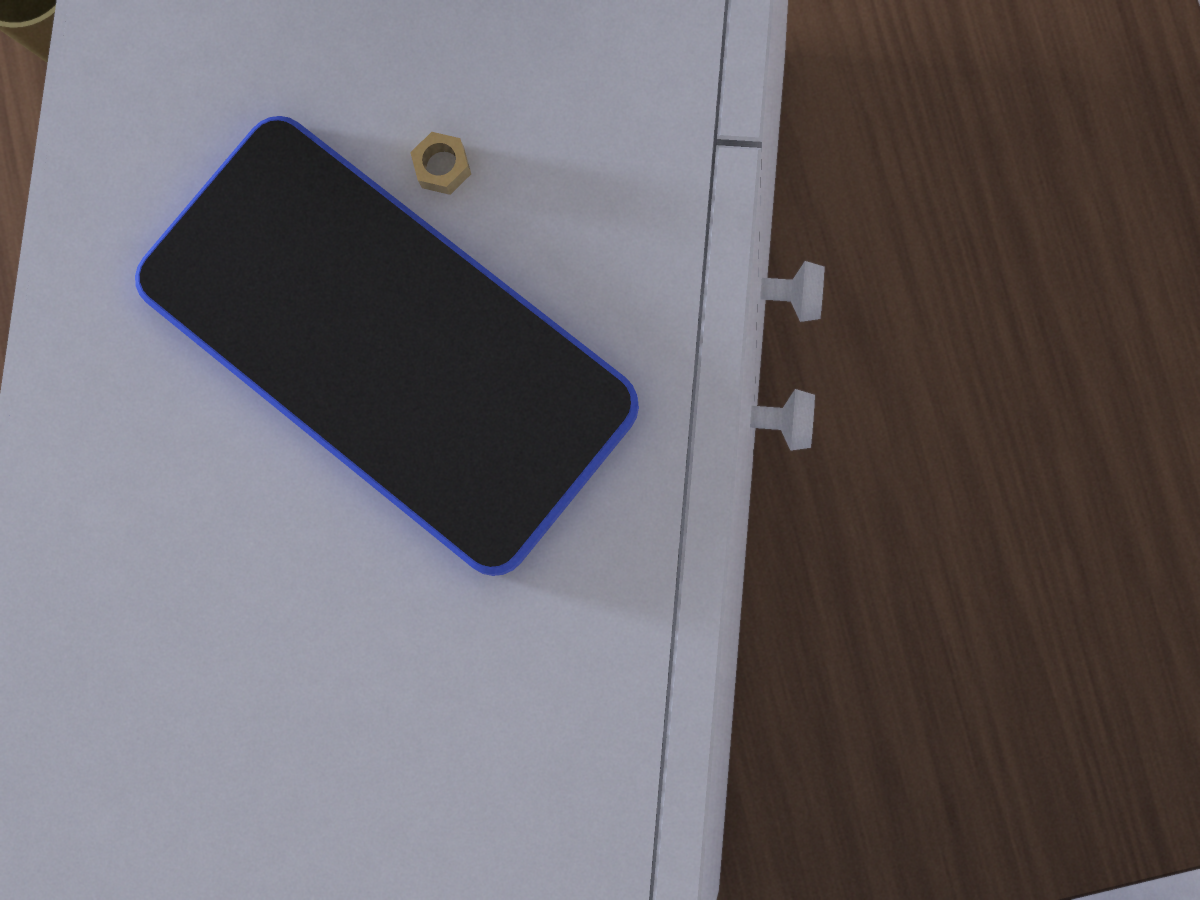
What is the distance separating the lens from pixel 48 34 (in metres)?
1.176

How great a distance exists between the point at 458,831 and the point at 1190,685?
0.686m

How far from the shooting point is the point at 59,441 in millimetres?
605

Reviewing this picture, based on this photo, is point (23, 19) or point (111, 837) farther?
point (23, 19)

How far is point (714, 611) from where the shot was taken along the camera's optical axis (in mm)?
581

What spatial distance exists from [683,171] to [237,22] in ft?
0.496

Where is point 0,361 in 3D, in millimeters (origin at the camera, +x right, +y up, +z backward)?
(-376, 55, -1229)

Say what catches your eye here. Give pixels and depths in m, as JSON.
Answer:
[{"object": "phone", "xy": [388, 344], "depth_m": 0.594}]

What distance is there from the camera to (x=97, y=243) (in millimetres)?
615

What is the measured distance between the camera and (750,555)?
1.174m

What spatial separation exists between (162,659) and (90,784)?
0.042 meters

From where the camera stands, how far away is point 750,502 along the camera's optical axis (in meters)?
1.180

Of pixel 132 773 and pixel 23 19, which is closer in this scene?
pixel 132 773

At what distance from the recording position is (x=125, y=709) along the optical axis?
23.20 inches

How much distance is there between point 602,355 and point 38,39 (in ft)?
2.324

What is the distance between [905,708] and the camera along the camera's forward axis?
45.37 inches

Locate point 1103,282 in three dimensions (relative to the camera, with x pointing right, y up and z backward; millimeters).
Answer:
(305, 101, -1187)
